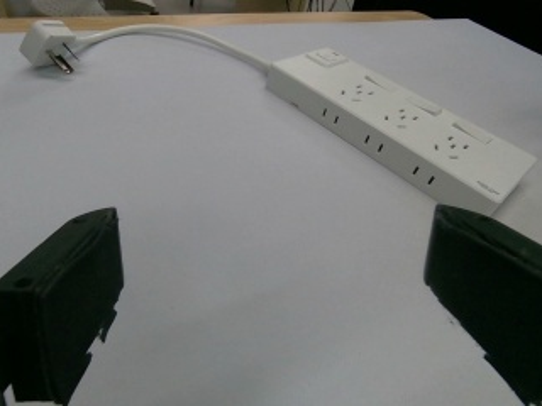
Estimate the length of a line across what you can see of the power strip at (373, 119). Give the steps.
Real size ≈ 21.1 cm
Opposite edges: (271, 64), (510, 192)
Apparent size = √((510 - 271)² + (192 - 64)²) = 271 px
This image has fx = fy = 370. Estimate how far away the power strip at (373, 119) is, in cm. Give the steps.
Distance from the camera = focal length · real size / apparent size = 370 · 21.1 / 271 = 28.8 cm
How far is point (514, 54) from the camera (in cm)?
52.1
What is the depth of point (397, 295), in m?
0.20
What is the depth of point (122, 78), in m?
0.33
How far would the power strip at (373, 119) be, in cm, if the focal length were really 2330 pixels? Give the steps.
Distance from the camera = focal length · real size / apparent size = 2330 · 21.1 / 271 = 181.4 cm
